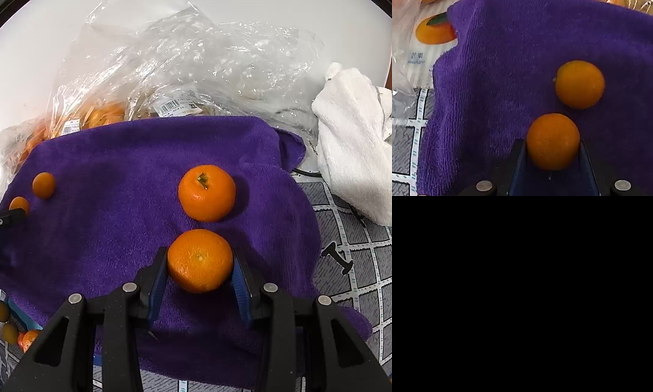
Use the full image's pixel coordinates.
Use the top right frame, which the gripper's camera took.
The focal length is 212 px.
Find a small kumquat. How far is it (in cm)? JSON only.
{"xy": [553, 141], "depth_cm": 11.2}
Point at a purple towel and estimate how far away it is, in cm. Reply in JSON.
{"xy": [642, 66], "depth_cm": 19.2}
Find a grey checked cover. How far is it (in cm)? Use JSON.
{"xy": [392, 148], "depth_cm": 11.3}
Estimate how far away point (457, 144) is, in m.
0.100
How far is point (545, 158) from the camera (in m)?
0.112
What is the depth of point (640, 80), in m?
0.184
